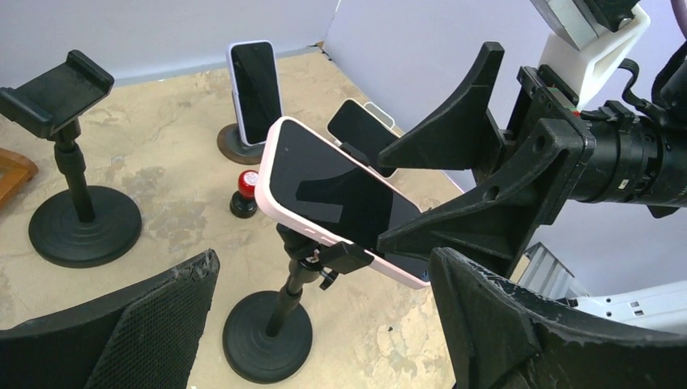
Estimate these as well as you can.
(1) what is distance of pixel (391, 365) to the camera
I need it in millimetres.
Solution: ~485 millimetres
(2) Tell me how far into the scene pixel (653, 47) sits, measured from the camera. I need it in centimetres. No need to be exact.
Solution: ~52 centimetres
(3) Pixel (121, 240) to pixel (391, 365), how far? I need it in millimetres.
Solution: ~390 millimetres
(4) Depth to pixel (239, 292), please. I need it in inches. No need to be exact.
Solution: ~18 inches
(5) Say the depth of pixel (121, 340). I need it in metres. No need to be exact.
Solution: ~0.08 metres
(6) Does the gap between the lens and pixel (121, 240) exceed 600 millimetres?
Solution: no
